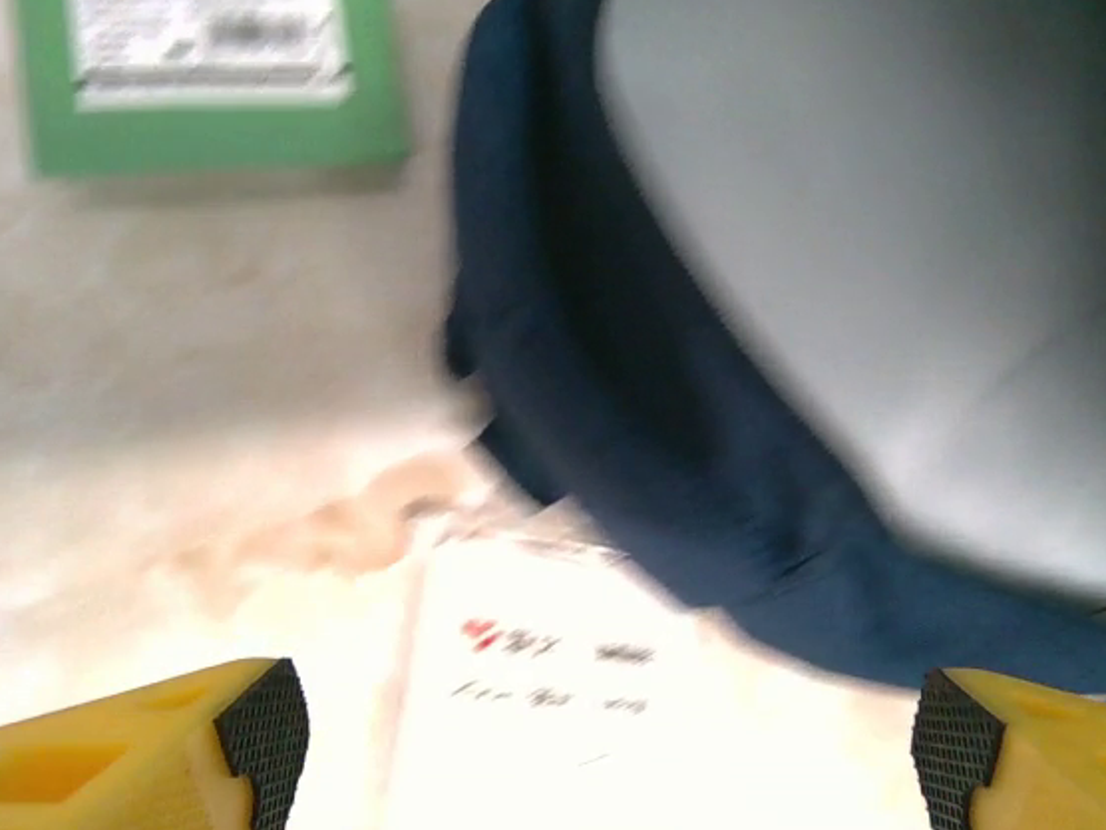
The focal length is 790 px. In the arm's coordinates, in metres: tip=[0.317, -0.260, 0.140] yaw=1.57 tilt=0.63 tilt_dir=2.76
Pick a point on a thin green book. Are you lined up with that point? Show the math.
Thin green book: pixel (203, 54)
Going straight down, the gripper lands at: (490, 595)
Error right in the image ≈ -0.079 m
Error up in the image ≈ 0.139 m
Image right, in the arm's axes = (cos(yaw), sin(yaw)) = (cos(1.57), sin(1.57)) = (0.001, 1.000)
Image up, in the arm's axes = (-sin(yaw), cos(yaw)) = (-1.000, 0.001)
Move = error right * image right + error up * image up = -0.079 * (0.001, 1.000) + 0.139 * (-1.000, 0.001) = (-0.139, -0.079) m
New position = tip + move = (0.317, -0.260) + (-0.139, -0.079) = (0.178, -0.339) m
Distance to move = sqrt((-0.139)^2 + (-0.079)^2) = 0.160 m
Lined up (within 0.02 m)? 0.160 >= 0.02, so no
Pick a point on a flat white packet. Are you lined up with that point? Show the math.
Flat white packet: pixel (550, 713)
Going straight down, the gripper lands at: (490, 595)
Error right in the image ≈ 0.017 m
Error up in the image ≈ -0.033 m
Image right, in the arm's axes = (cos(yaw), sin(yaw)) = (cos(1.57), sin(1.57)) = (0.001, 1.000)
Image up, in the arm's axes = (-sin(yaw), cos(yaw)) = (-1.000, 0.001)
Move = error right * image right + error up * image up = 0.017 * (0.001, 1.000) + (-0.033) * (-1.000, 0.001) = (0.033, 0.017) m
New position = tip + move = (0.317, -0.260) + (0.033, 0.017) = (0.350, -0.243) m
Distance to move = sqrt(0.033^2 + 0.017^2) = 0.037 m
Lined up (within 0.02 m)? 0.037 >= 0.02, so no
